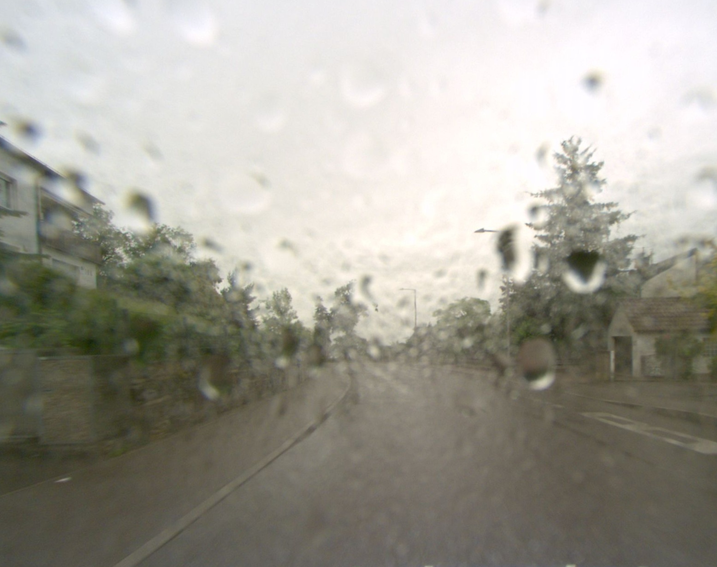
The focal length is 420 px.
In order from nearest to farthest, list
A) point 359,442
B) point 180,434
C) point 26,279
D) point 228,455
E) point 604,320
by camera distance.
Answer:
point 228,455, point 359,442, point 180,434, point 26,279, point 604,320

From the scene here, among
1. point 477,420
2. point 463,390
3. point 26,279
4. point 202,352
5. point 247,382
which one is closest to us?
point 477,420

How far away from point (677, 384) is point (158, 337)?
694 inches

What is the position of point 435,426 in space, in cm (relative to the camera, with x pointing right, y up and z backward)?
(176, -321, -899)

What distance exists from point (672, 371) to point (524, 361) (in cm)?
773

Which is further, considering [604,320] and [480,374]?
[604,320]

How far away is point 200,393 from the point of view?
10011mm

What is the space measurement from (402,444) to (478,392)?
887cm

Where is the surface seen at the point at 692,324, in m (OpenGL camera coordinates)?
(16.54, -1.85, -18.24)

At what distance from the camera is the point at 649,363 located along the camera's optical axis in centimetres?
1822

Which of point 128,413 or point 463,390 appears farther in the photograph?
point 463,390

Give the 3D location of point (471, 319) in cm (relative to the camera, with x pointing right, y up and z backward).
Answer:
(1284, -401, -4529)

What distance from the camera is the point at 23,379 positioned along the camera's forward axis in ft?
21.7

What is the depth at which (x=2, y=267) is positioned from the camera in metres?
10.4

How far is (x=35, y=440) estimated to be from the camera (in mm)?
6464

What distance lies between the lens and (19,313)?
8.72m

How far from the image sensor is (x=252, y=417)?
10.9 metres

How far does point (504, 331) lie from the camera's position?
1112 inches

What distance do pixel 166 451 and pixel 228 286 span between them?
4960cm

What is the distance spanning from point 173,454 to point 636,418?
9.34m

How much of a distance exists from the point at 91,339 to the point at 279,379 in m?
9.22

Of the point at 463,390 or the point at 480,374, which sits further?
the point at 480,374

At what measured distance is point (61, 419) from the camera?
6.46 metres
